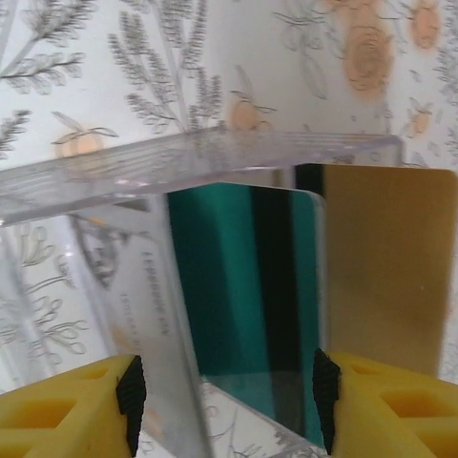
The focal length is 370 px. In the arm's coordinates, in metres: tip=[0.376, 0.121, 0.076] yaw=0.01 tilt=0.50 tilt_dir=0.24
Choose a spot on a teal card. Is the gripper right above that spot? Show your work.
Teal card: pixel (241, 286)
Where the gripper would land: (151, 275)
Error right in the image: about 0.011 m
Error up in the image: about 0.015 m (as if seen from straight overhead; perspective puts the point's pixel below the landing spot)
Image right, in the arm's axes = (cos(yaw), sin(yaw)) = (cos(0.01), sin(0.01)) = (1.000, 0.010)
Image up, in the arm's axes = (-sin(yaw), cos(yaw)) = (-0.010, 1.000)
Move = error right * image right + error up * image up = 0.011 * (1.000, 0.010) + 0.015 * (-0.010, 1.000) = (0.011, 0.015) m
Target = tip + move = (0.376, 0.121) + (0.011, 0.015) = (0.387, 0.136) m
Distance to move = sqrt(0.011^2 + 0.015^2) = 0.019 m
Lined up (within 0.02 m)? 0.019 < 0.02, so yes
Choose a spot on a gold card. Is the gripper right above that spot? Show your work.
Gold card: pixel (390, 267)
Where the gripper would land: (151, 275)
Error right in the image: about 0.051 m
Error up in the image: about 0.018 m
Image right, in the arm's axes = (cos(yaw), sin(yaw)) = (cos(0.01), sin(0.01)) = (1.000, 0.010)
Image up, in the arm's axes = (-sin(yaw), cos(yaw)) = (-0.010, 1.000)
Move = error right * image right + error up * image up = 0.051 * (1.000, 0.010) + 0.018 * (-0.010, 1.000) = (0.051, 0.019) m
Target = tip + move = (0.376, 0.121) + (0.051, 0.019) = (0.427, 0.140) m
Distance to move = sqrt(0.051^2 + 0.019^2) = 0.054 m
Lined up (within 0.02 m)? 0.054 >= 0.02, so no
